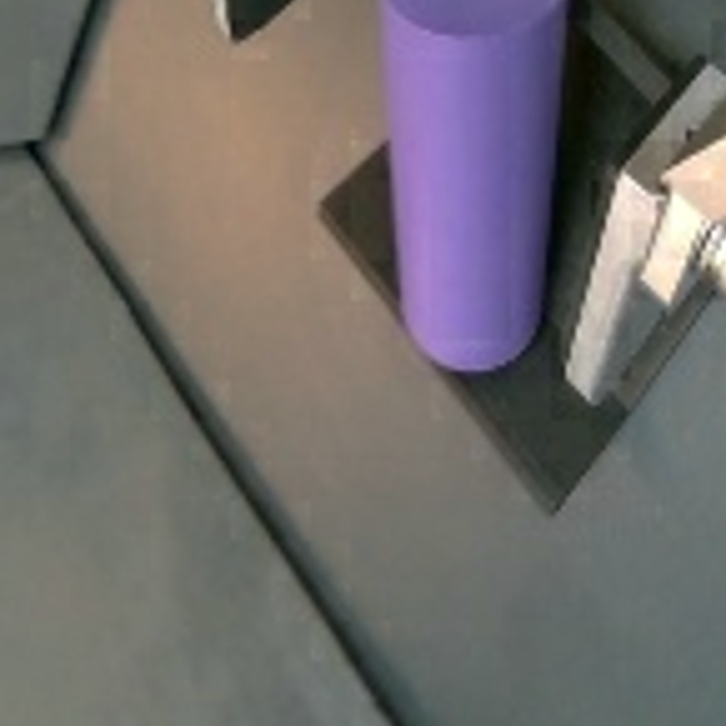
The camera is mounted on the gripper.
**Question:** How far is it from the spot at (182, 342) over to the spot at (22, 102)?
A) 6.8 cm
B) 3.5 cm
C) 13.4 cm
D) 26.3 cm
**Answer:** C)

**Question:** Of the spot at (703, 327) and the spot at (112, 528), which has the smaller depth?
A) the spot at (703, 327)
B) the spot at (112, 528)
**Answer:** A)

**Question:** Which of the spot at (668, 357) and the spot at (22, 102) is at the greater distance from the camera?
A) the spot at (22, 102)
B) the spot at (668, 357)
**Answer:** A)

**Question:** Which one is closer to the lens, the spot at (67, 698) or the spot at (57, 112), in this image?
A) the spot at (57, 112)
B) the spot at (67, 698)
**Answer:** B)

